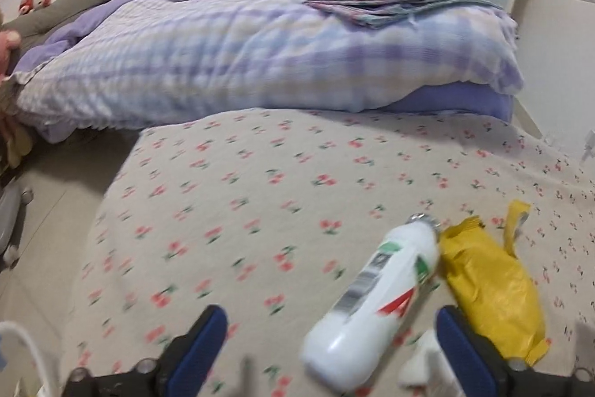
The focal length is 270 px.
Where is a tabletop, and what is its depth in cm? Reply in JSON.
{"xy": [263, 204], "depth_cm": 20.0}
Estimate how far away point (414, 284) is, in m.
0.139
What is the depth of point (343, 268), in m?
0.175
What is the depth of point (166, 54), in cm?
30.5
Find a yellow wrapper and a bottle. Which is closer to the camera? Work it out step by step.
Yellow wrapper: at (491, 284), depth ≈ 16.1 cm
Bottle: at (376, 297), depth ≈ 12.8 cm
Compare the depths: 12.8 < 16.1
Answer: bottle
